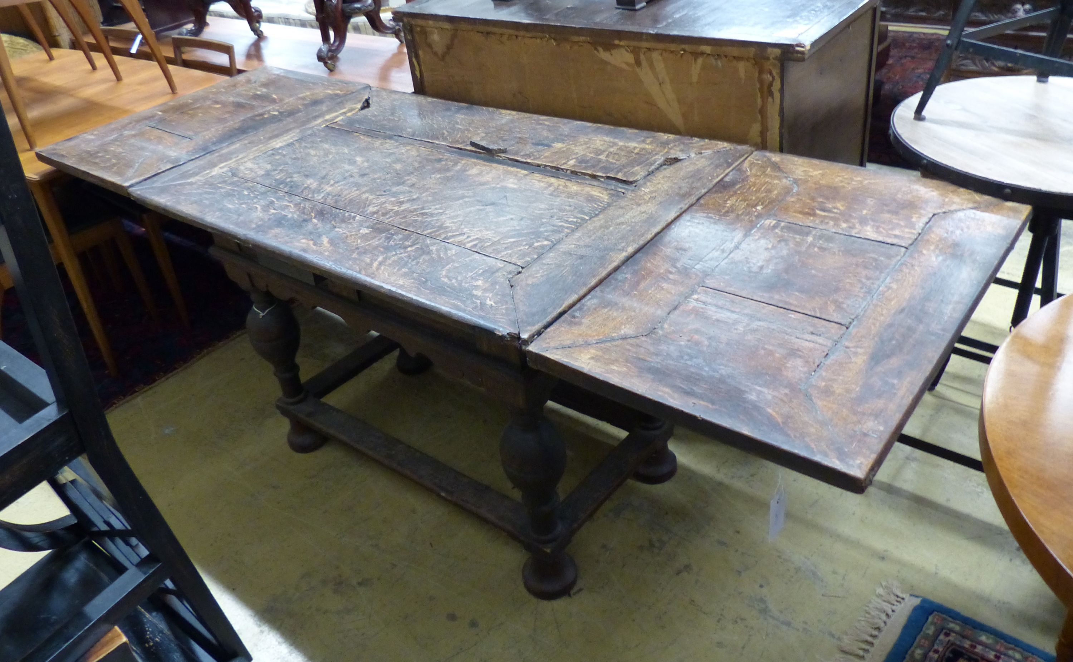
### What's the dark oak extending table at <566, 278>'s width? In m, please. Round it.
Roughly 0.9 metres.

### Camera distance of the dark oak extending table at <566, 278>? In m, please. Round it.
Roughly 1.9 metres.

